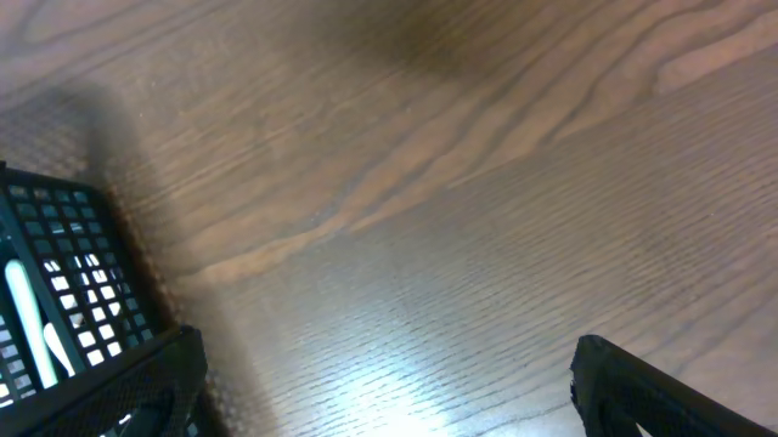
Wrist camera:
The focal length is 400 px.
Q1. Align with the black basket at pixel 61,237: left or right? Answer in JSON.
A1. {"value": "left"}

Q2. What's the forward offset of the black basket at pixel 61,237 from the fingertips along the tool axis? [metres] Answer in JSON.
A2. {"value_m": 0.141}

